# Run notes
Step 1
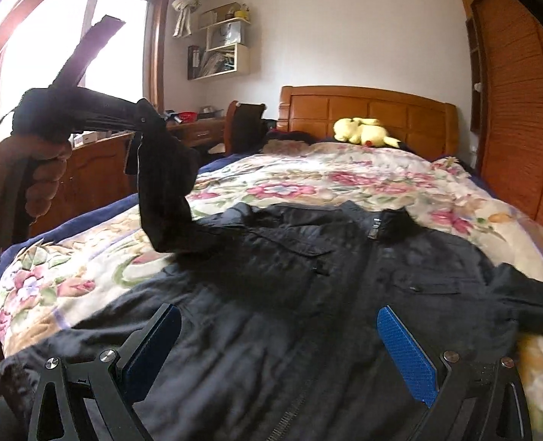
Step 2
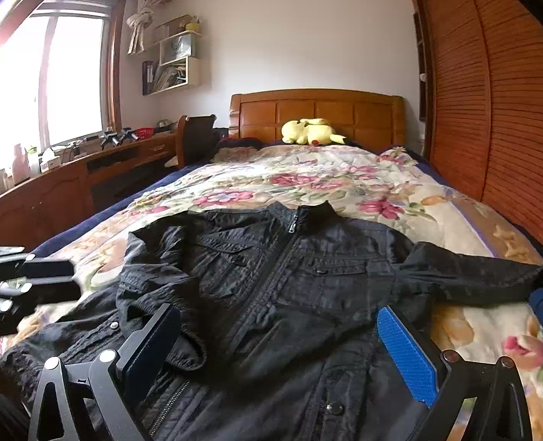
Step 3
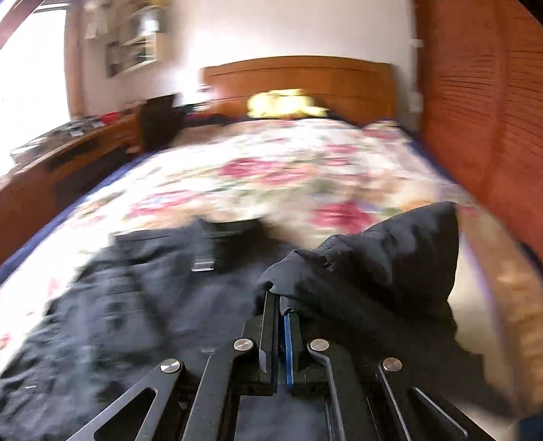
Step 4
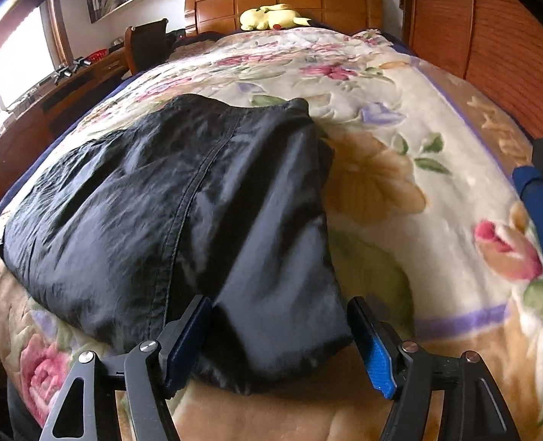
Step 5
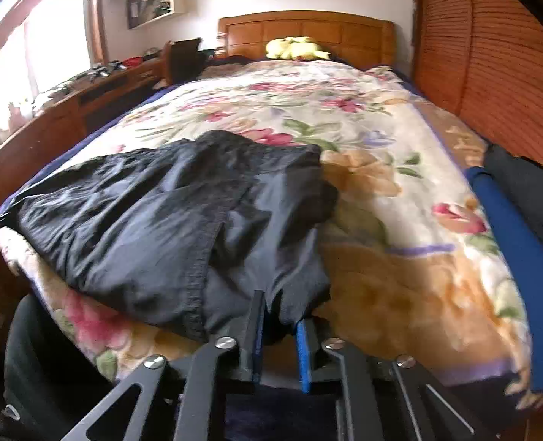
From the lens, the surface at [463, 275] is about 0.19 m away.
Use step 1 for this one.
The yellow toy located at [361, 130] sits 1.43 m from the camera.
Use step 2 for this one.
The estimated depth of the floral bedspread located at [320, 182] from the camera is 1.02 m.
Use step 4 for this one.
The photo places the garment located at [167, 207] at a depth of 0.16 m.
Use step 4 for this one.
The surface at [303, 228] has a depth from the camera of 0.13 m.
